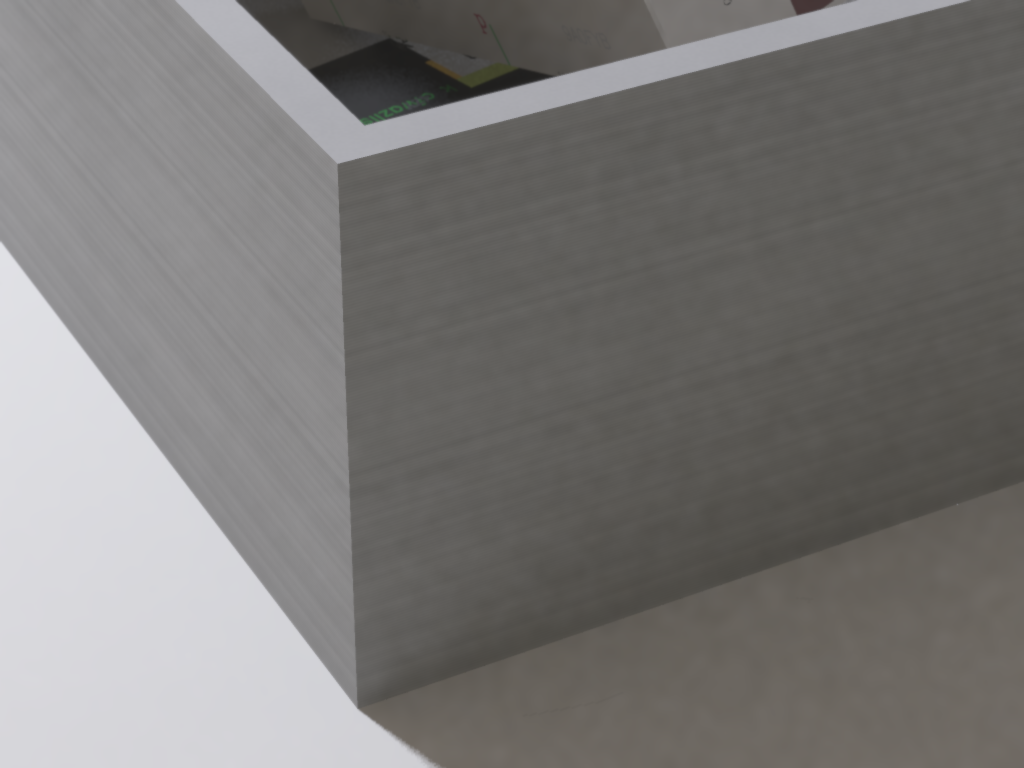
the depth at the spot at pixel (459, 315)?
A) 48.0 in
B) 20.5 in
C) 13.4 in
D) 31.4 in
B
Give the 3D distance separating the spot at pixel (938, 224) and the spot at pixel (455, 491).
A) 2.7 in
B) 4.4 in
B
How far back from the lens is the spot at pixel (184, 409)?
A) 16.0 in
B) 10.7 in
C) 23.8 in
D) 7.2 in
C
What's the range from the camera to the spot at pixel (590, 479)?
A) 11.1 in
B) 5.6 in
C) 21.9 in
D) 43.2 in
C
